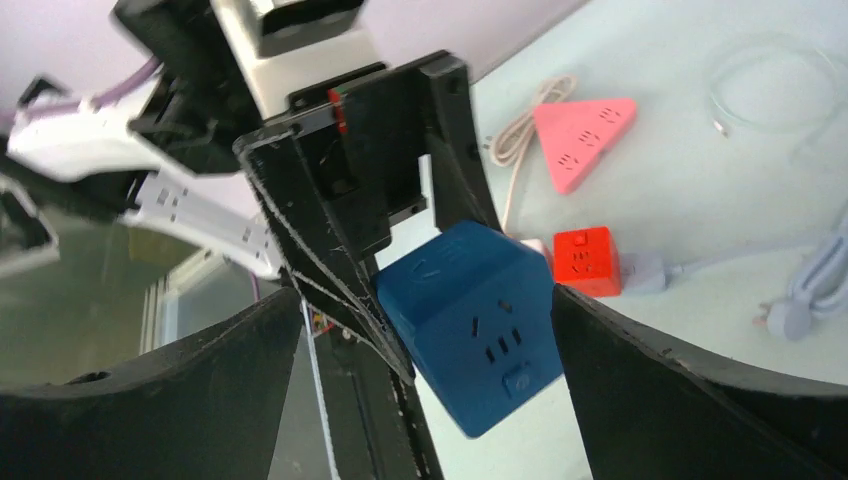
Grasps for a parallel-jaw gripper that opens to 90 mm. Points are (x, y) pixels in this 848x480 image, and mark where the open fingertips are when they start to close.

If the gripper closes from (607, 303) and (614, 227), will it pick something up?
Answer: Yes

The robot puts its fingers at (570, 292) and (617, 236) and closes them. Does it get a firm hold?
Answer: Yes

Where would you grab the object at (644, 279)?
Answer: [[572, 296], [621, 232]]

